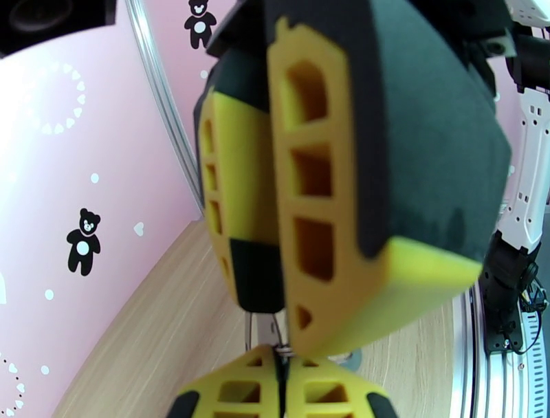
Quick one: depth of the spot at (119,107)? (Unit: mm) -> 621
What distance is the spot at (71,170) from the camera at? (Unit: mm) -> 504
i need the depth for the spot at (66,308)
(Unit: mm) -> 463
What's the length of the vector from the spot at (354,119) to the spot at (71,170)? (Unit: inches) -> 27
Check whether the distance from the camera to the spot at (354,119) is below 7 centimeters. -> Yep
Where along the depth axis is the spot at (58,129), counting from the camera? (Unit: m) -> 0.46
